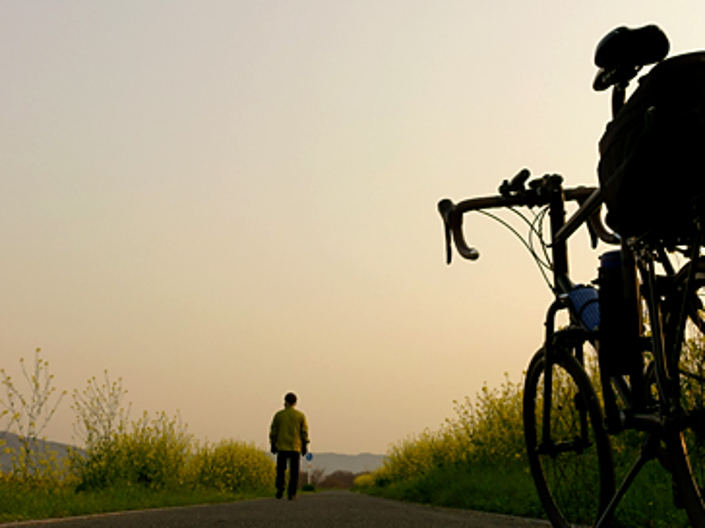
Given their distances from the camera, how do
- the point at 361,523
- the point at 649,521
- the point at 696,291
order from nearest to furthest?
the point at 696,291 → the point at 649,521 → the point at 361,523

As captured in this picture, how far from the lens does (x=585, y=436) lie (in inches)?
183

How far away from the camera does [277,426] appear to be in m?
17.5

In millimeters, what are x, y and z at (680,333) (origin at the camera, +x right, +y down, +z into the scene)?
(1279, 272, 3499)

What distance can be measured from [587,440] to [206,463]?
19.9 meters

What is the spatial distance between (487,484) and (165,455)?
9.36 metres

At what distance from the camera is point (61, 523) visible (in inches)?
327

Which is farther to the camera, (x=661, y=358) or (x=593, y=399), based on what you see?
(x=593, y=399)

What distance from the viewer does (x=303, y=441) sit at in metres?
17.6

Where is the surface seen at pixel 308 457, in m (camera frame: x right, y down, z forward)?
(-0.87, 3.94, 18.38)

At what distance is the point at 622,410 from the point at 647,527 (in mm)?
2567

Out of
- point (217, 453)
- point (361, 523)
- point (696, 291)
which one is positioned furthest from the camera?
point (217, 453)

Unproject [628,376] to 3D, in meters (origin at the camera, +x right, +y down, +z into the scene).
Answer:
(1.17, 0.48, 3.81)

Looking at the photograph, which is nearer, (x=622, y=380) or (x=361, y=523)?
(x=622, y=380)

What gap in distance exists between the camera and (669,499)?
252 inches

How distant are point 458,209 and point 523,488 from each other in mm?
5852

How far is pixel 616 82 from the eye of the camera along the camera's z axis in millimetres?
3837

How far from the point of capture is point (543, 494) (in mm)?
4869

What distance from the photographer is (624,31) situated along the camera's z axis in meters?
3.73

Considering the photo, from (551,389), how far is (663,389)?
1587 millimetres

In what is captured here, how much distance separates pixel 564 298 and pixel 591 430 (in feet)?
2.40

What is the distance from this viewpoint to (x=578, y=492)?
4.96 m
